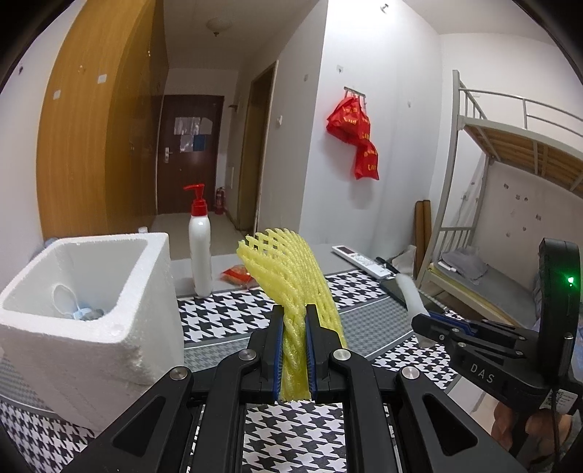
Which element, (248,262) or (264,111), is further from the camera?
(264,111)

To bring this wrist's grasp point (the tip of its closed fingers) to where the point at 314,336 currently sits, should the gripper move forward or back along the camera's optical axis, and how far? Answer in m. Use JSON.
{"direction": "back", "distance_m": 0.040}

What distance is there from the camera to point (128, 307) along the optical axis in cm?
10.9

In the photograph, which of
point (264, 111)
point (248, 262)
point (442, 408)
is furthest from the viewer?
point (264, 111)

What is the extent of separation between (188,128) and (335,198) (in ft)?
9.675

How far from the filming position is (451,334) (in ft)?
0.447

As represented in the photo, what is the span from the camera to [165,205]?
3.301 m

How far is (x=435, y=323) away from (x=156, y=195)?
3985mm

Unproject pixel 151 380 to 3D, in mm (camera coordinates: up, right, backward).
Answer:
(-86, -96, -111)

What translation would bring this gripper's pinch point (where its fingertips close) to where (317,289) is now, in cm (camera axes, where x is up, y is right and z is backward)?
(1.1, 1.6, -1.0)

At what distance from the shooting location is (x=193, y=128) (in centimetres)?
299.1

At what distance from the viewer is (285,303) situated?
0.364 feet

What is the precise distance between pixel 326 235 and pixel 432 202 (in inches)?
56.98

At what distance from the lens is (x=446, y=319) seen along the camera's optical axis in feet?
0.558

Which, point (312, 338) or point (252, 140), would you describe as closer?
point (312, 338)

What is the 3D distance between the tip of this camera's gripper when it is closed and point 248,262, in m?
0.042

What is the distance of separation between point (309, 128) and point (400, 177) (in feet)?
3.315

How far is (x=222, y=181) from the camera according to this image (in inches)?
142.36

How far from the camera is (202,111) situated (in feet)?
9.608

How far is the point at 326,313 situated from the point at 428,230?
2482 millimetres

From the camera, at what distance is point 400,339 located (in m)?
0.335

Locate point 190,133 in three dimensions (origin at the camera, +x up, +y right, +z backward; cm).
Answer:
(195.5, -168.6, -300.9)

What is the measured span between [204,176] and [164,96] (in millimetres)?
1642

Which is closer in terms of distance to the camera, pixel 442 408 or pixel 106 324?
pixel 442 408

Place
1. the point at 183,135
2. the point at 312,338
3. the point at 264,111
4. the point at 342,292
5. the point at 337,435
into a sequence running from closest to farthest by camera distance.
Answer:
the point at 312,338 → the point at 337,435 → the point at 342,292 → the point at 264,111 → the point at 183,135

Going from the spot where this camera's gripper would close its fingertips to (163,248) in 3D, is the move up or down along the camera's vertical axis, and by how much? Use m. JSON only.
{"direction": "up", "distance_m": 0.040}

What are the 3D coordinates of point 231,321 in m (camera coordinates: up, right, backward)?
(-0.110, -0.100, -0.343)
